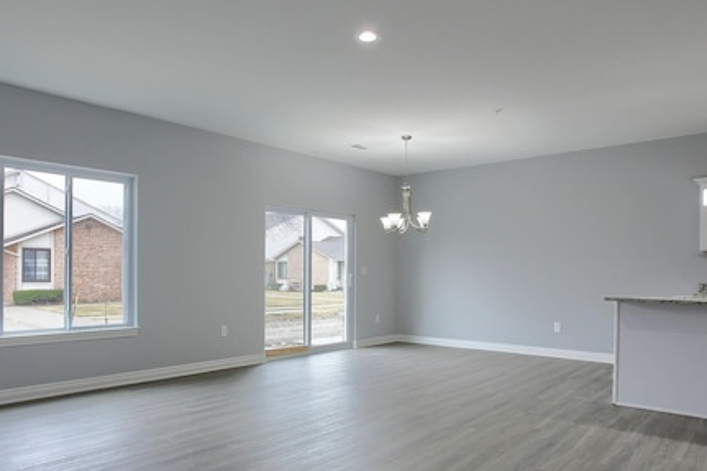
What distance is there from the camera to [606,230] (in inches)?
280

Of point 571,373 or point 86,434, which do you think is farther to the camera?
point 571,373

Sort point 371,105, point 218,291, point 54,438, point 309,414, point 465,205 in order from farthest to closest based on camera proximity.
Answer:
1. point 465,205
2. point 218,291
3. point 371,105
4. point 309,414
5. point 54,438

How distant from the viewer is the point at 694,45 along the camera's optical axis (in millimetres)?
4058

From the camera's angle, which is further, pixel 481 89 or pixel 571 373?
pixel 571 373

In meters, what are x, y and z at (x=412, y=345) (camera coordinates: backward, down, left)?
(-8.47, 1.78, -0.94)

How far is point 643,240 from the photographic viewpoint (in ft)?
22.3

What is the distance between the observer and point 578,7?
348 cm

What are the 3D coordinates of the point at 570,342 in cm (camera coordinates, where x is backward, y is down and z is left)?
(-729, 147, -295)

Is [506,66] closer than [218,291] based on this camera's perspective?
Yes

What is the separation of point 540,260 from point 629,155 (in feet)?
5.68

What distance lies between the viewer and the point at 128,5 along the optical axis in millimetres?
3404

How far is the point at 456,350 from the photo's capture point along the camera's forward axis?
7961 mm

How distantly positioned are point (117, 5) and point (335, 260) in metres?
5.22

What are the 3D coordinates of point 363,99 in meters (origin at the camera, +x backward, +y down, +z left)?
(-5.18, -1.28, -0.09)

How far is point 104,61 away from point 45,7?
85 cm

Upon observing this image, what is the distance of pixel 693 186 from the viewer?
6.50 m

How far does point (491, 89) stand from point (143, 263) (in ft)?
12.8

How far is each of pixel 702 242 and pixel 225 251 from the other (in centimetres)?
552

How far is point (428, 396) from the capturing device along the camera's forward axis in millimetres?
4973

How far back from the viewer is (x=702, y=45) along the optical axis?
4.06 metres

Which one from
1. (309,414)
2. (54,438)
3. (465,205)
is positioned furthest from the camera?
(465,205)

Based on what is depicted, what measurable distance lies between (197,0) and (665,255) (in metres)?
6.02
